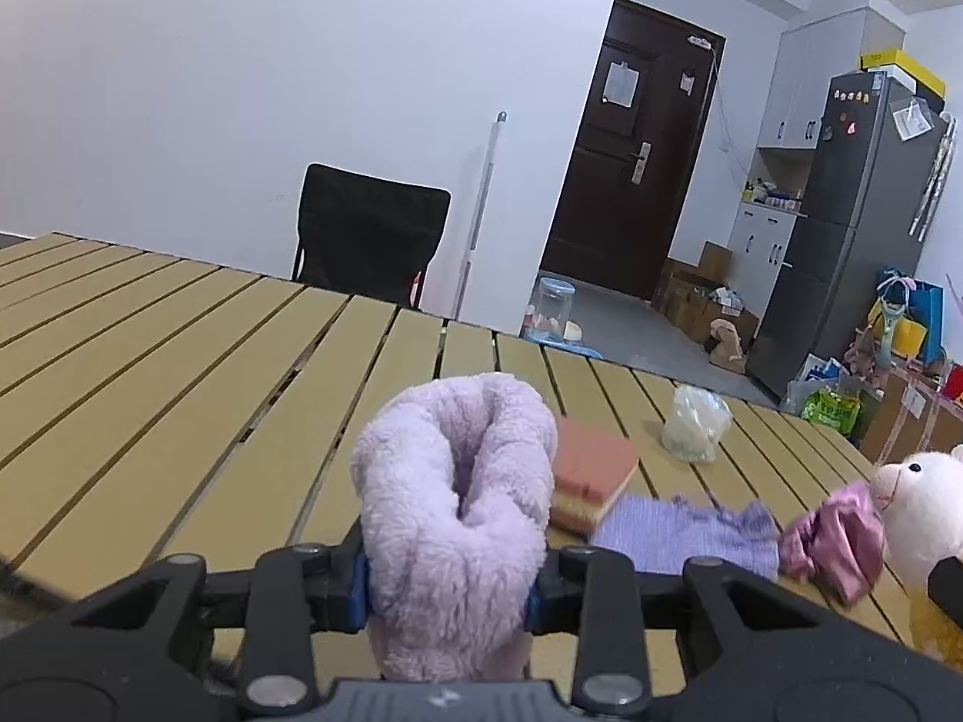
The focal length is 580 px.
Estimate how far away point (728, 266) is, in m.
3.849
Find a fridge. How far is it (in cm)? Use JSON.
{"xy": [849, 201], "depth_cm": 214.7}
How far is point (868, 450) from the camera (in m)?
1.736
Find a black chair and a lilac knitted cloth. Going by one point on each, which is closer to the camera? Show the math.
Black chair: at (368, 230), depth: about 134.3 cm
Lilac knitted cloth: at (696, 529), depth: about 34.1 cm
Compare the depths: 34.1 < 134.3
Closer: lilac knitted cloth
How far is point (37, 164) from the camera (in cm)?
174.4
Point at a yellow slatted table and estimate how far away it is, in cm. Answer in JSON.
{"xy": [105, 360], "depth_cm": 39.6}
